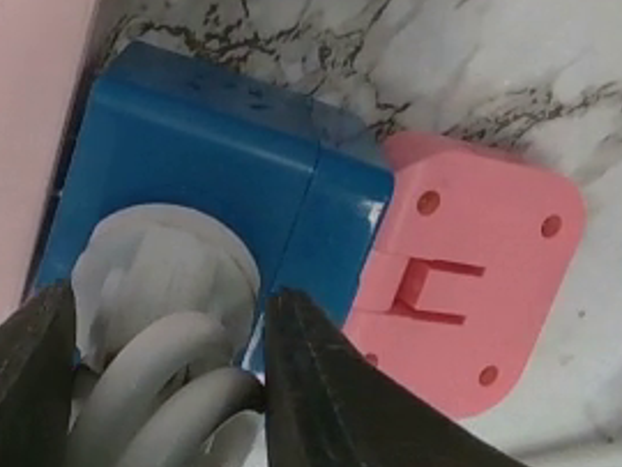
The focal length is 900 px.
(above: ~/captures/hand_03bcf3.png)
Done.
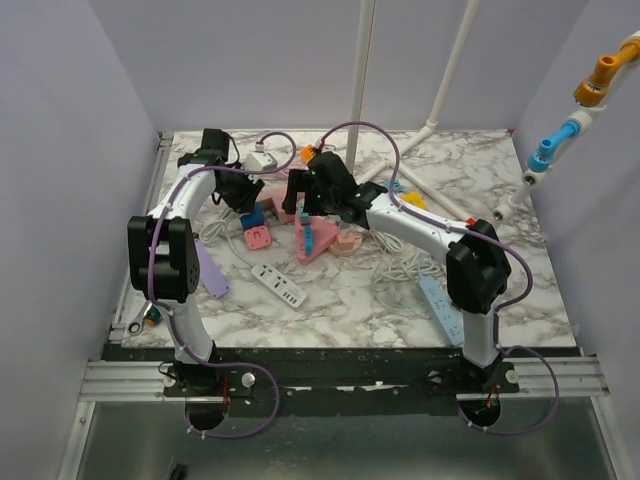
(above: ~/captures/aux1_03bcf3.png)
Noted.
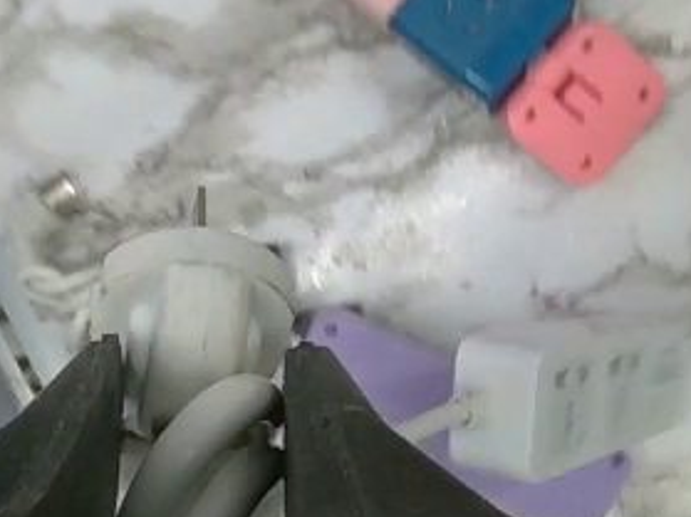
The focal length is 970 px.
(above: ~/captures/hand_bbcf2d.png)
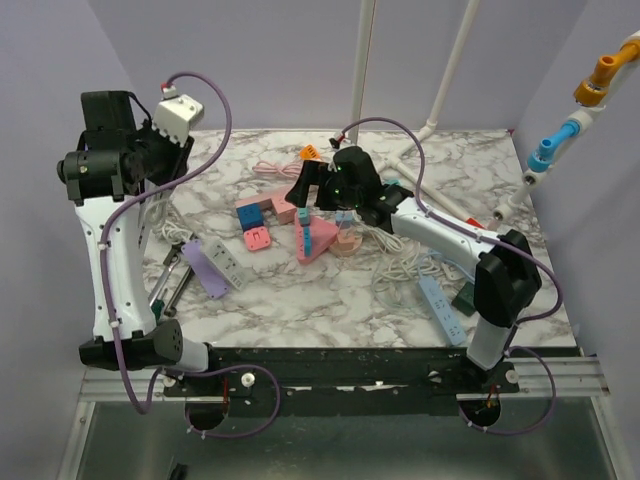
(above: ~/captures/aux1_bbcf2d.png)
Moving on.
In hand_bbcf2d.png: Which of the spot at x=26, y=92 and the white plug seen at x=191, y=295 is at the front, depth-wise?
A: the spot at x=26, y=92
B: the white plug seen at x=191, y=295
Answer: B
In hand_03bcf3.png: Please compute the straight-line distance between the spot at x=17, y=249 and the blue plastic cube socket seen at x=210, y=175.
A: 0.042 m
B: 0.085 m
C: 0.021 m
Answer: A
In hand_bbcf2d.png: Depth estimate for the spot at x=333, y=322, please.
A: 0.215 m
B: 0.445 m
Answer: B
